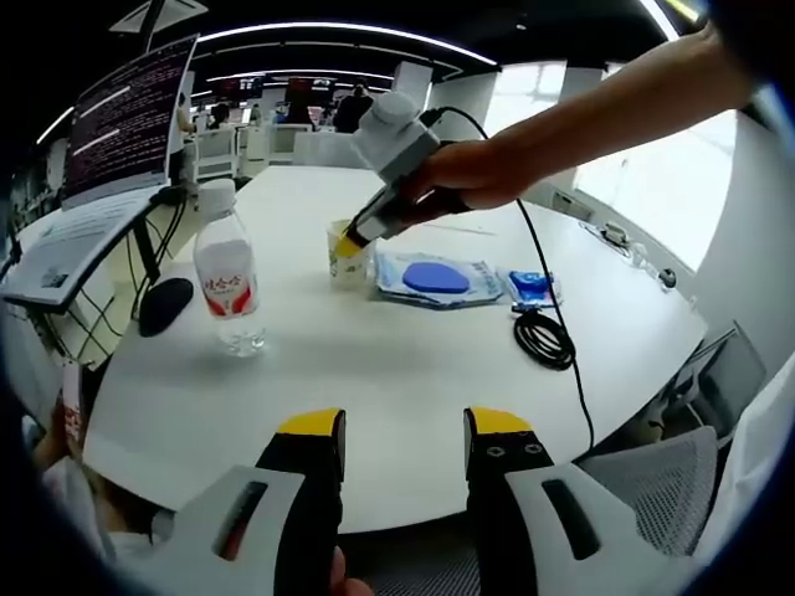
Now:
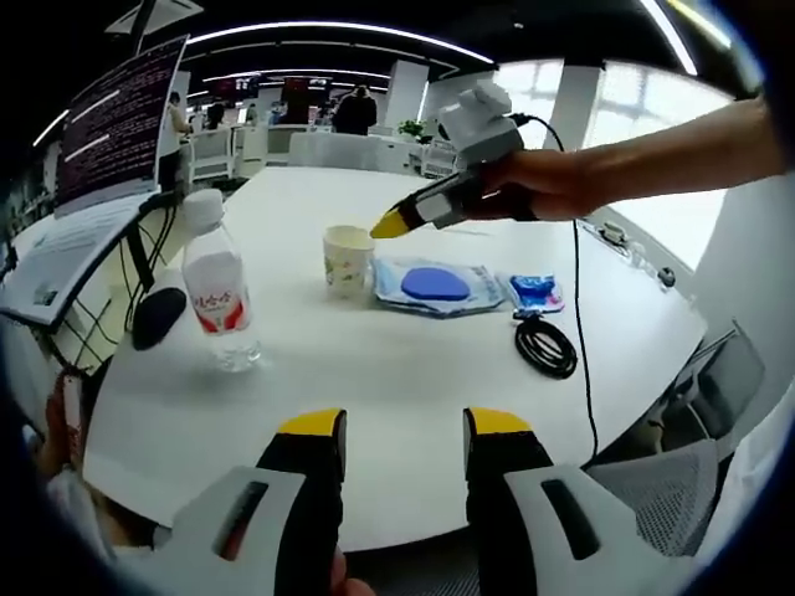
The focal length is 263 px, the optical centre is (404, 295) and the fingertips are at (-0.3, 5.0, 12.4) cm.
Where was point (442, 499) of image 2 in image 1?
[440, 486]
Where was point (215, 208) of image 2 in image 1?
[228, 196]
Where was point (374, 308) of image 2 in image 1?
[376, 299]
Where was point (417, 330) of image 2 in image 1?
[418, 321]
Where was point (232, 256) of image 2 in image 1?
[244, 243]
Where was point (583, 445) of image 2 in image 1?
[579, 438]
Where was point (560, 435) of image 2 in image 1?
[558, 426]
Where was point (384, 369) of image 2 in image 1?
[385, 358]
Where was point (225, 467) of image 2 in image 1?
[226, 465]
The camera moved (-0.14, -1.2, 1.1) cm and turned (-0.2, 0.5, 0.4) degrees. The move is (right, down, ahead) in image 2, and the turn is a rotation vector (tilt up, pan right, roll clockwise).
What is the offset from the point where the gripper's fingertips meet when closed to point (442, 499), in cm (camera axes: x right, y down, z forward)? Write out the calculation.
Same point in image 1: (440, 486)
Lens distortion: too large to triangulate
Depth ≈ 16.8 cm
Right of the camera ≈ 3.2 cm
Down from the camera ≈ 16.9 cm
Offset = (right, down, depth) − fingertips = (3.2, 16.9, 16.8) − (-0.3, 5.0, 12.4) = (3.5, 11.9, 4.4) cm
Between the fingers? no
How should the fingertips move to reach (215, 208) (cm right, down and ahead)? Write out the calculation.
Same point in image 1: (228, 196)
Lens distortion: too large to triangulate
Depth ≈ 13.7 cm
Right of the camera ≈ -12.8 cm
Down from the camera ≈ -5.9 cm
Offset = (right, down, depth) − fingertips = (-12.8, -5.9, 13.7) − (-0.3, 5.0, 12.4) = (-12.5, -10.9, 1.3) cm
Between the fingers? no
